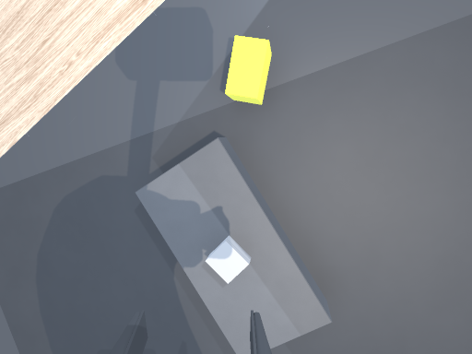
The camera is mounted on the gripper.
Prompt: How much should the hand move up or down, in its own frame, to line up with the block at (248,69)? Roughly is fine.
Response: up 12 cm

Prompt: Range to the block at (229,259)? Roughly is fine.
Response: ~26 cm

Prompt: Looking down from my wrist, is the block at (248,69) off to my left? Yes or no?
Response: no

Prompt: How far should I advance the hand so its fingertips are level with pixel (18,305)? Roughly is fine.
Response: ~20 cm

Prompt: Where is the box at (240,212) left-right relative to the gripper fingers, and how far? Roughly is fine.
Response: right 2 cm

Prompt: would 20 cm of forward travel leave the gripper short of the block at (248,69)
Yes or no?
Response: no

Prompt: how much further does the gripper need to advance to be level with the box at (240,212)
Roughly is fine.
Response: ~14 cm

Prompt: Along the approach axis only, how far from the fingertips to pixel (185,299)? Roughly is fine.
Response: ~17 cm

